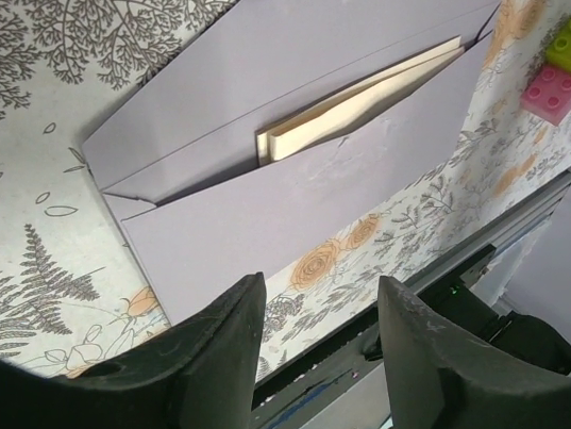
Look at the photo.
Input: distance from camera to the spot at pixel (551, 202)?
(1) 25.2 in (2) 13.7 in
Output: (1) 25.2 in
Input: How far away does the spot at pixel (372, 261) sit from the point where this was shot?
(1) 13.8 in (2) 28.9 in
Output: (1) 13.8 in
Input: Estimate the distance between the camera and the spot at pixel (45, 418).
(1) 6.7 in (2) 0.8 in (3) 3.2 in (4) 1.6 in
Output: (4) 1.6 in
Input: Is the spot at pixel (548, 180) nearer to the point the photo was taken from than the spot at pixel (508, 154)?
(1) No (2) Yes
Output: (1) No
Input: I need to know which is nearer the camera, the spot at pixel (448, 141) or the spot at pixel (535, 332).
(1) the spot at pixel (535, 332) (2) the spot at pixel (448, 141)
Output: (2) the spot at pixel (448, 141)
